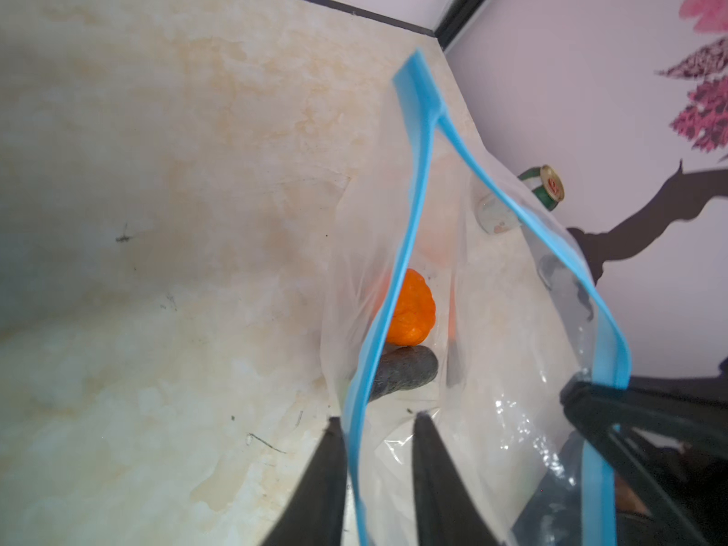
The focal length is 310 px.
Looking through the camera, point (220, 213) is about 11 inches away.
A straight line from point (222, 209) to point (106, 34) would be 7 inches long.
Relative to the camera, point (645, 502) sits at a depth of 5 inches.
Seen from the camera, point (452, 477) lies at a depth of 3 inches.
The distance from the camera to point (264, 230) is 12 inches.
